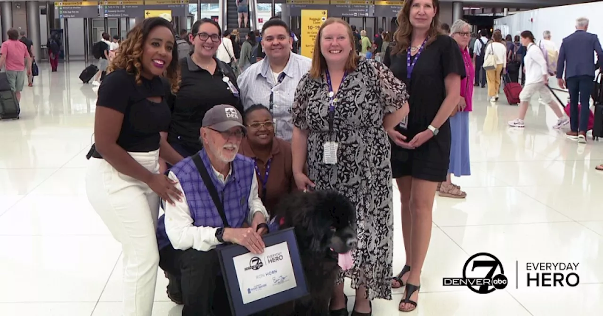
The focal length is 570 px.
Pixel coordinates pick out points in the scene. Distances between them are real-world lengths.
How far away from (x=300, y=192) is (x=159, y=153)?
31.9 inches

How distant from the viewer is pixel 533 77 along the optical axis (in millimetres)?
10023

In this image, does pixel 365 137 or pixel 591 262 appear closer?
pixel 365 137

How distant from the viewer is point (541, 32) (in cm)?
1897

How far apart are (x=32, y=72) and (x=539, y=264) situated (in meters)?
17.1

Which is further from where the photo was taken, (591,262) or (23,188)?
(23,188)

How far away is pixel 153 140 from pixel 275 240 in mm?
752

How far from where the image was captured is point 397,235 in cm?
465

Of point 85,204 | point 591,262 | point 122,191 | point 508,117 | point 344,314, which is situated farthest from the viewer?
point 508,117

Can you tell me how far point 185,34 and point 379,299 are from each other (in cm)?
855

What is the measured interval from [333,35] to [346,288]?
5.42 feet

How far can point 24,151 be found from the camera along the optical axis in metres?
7.77

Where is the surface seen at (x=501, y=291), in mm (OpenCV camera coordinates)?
(1261, 843, 3561)

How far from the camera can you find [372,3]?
29.3m

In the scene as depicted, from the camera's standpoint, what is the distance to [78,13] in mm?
28734

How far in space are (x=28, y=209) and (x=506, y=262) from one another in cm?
411

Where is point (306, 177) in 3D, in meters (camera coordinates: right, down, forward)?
(0.03, 0.11, 3.03)

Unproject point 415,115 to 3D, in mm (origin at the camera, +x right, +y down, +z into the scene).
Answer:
(666, -250, 3314)

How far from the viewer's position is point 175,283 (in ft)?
10.8

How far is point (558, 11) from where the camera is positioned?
18016mm

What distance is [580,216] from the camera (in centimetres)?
509

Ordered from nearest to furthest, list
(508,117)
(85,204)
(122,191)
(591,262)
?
(122,191)
(591,262)
(85,204)
(508,117)
